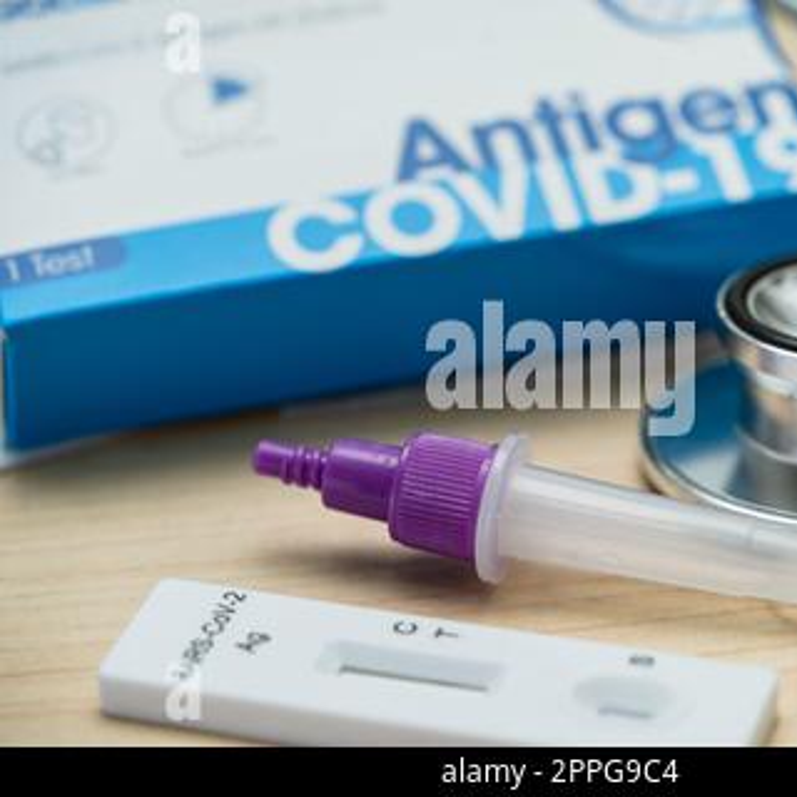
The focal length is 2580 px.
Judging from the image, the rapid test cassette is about 69 millimeters long.
